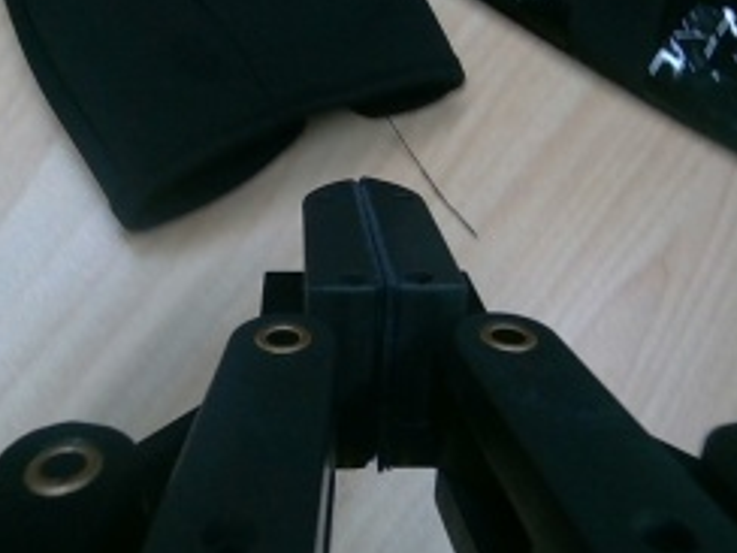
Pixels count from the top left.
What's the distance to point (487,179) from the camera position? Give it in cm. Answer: 16.3 centimetres
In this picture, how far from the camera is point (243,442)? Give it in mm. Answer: 60 millimetres
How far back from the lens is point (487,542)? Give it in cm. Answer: 7.4 centimetres
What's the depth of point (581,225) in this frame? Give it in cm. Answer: 16.4 centimetres
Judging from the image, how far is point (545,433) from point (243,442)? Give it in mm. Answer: 28 millimetres
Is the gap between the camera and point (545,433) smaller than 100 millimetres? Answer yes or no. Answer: Yes
